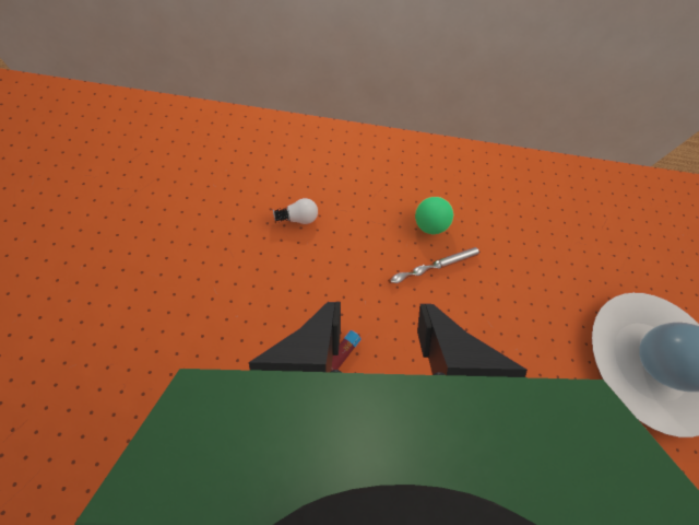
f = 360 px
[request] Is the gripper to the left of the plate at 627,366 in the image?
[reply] yes
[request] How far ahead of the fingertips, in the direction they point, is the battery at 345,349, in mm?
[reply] approximately 135 millimetres
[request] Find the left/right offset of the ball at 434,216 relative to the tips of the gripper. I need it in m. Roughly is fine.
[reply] 0.07 metres to the right
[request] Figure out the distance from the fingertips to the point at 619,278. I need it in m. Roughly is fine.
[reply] approximately 0.40 metres
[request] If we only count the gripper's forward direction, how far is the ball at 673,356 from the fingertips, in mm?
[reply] approximately 134 millimetres
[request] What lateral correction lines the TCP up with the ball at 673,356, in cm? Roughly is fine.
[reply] 28 centimetres to the right
